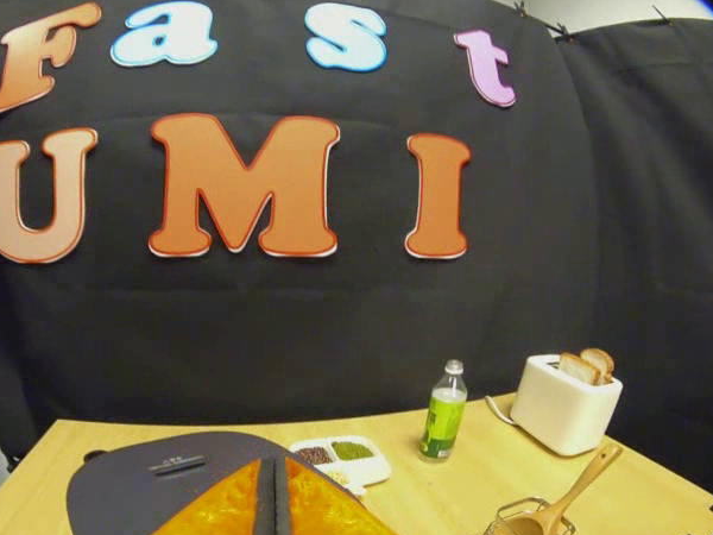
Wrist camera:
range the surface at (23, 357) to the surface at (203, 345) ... 477 mm
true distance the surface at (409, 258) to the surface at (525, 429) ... 485 mm
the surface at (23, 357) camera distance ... 610 mm
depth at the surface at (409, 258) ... 803 mm
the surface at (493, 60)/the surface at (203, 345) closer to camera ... the surface at (203, 345)
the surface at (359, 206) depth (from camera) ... 755 mm
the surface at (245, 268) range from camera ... 699 mm
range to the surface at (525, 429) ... 680 mm
